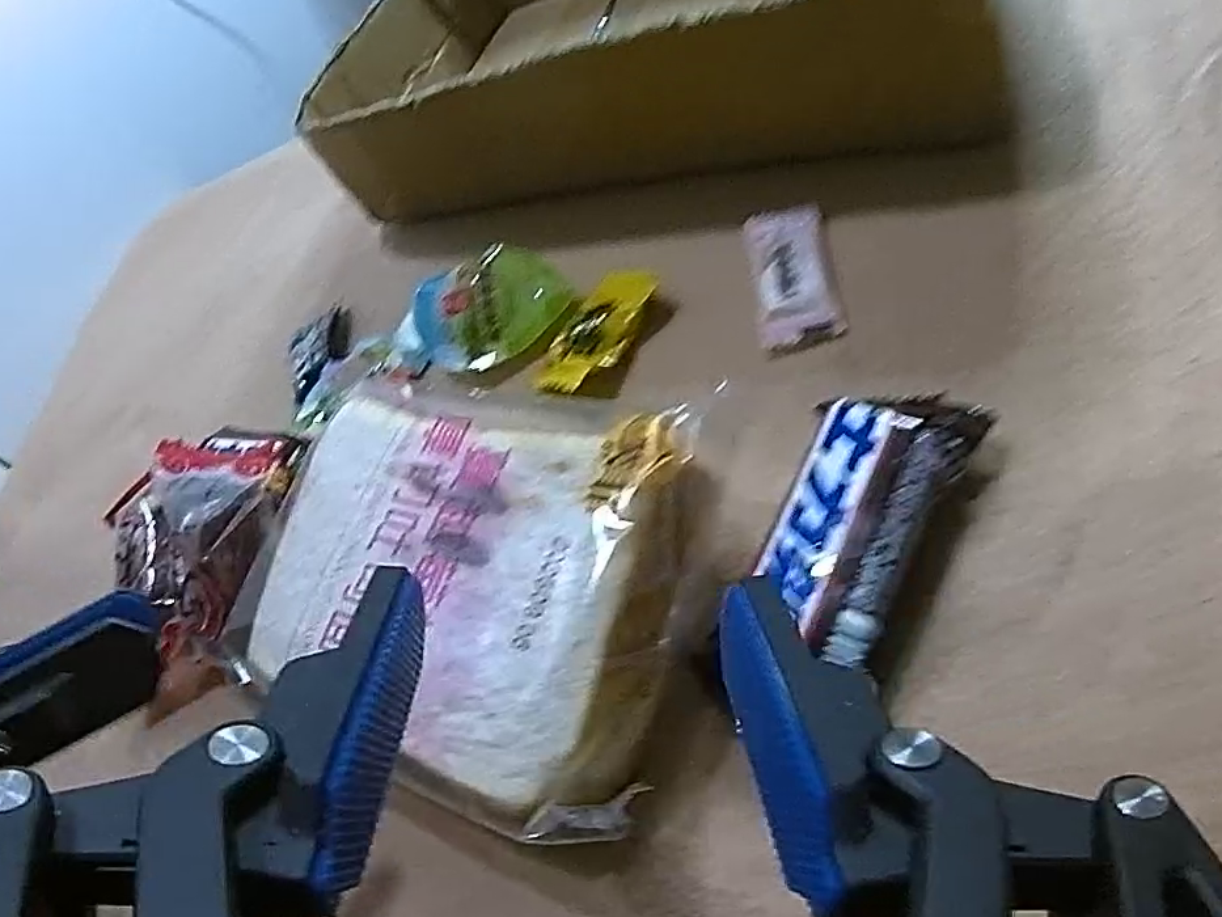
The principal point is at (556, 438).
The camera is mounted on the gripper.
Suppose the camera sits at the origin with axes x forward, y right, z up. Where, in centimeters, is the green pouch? 25.7, -2.2, 2.7
